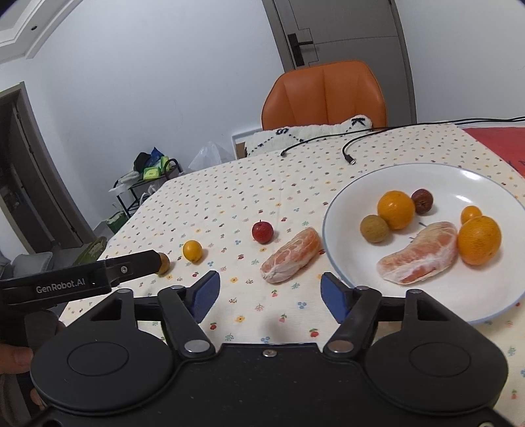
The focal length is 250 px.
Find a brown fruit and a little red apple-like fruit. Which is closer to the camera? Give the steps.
Brown fruit: pixel (422, 197), depth ≈ 21.9 cm
Little red apple-like fruit: pixel (261, 230), depth ≈ 27.3 cm
Depths: 21.9 < 27.3
Closer to the camera: brown fruit
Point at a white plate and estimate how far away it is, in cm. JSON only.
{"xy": [451, 285], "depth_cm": 15.4}
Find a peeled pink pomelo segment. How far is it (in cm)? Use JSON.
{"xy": [432, 251], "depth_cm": 16.3}
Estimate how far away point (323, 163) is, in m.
0.411
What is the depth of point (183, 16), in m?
1.220
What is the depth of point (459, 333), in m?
0.051
